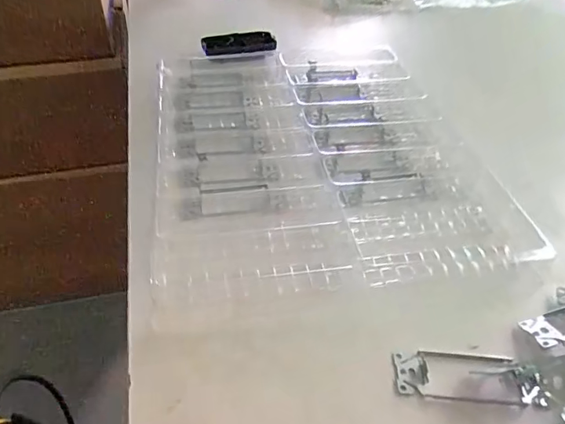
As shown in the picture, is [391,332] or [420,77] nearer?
[391,332]

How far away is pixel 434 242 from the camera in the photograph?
42.7 centimetres

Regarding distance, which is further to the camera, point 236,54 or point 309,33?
point 309,33

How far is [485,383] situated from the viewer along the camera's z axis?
33.3 cm

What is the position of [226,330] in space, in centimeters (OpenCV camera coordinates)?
(-4.3, 9.0, 34.5)

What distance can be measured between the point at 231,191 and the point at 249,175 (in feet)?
0.104

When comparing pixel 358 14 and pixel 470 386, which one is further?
pixel 358 14

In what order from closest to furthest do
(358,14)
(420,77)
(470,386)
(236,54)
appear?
(470,386) < (236,54) < (358,14) < (420,77)

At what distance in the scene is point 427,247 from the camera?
1.390 ft

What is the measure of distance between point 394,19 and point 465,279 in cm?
62.2

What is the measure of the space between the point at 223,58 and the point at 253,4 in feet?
0.856

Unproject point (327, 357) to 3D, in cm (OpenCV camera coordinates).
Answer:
(3.3, 10.7, 33.8)

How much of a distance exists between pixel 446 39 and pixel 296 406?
2.729ft

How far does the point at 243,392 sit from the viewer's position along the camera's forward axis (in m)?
0.315

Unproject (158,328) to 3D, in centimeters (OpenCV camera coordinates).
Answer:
(-9.4, 8.9, 34.4)

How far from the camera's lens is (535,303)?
381 millimetres

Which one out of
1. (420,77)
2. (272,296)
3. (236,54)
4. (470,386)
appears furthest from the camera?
(420,77)

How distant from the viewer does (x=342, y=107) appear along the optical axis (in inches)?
22.80

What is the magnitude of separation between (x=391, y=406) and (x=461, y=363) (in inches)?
2.67

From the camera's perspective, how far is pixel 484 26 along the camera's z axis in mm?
900

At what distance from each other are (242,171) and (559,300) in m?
0.314

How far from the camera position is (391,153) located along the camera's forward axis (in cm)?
51.1

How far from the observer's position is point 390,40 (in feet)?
2.937
